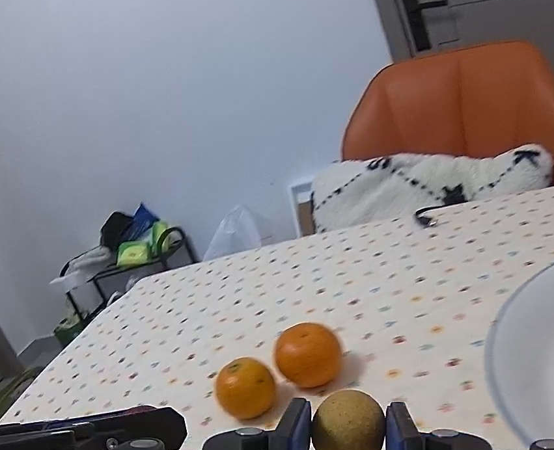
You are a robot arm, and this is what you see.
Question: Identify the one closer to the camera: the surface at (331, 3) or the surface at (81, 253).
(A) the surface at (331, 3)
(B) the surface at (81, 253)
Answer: A

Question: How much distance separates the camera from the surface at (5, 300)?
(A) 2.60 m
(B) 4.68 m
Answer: A

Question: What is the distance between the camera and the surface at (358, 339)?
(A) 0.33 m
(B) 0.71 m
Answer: A

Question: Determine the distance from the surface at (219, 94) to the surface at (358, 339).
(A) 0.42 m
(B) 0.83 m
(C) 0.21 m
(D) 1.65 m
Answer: D

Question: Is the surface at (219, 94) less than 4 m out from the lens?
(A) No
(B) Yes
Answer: B

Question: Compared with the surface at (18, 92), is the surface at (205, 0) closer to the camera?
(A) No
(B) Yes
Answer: B

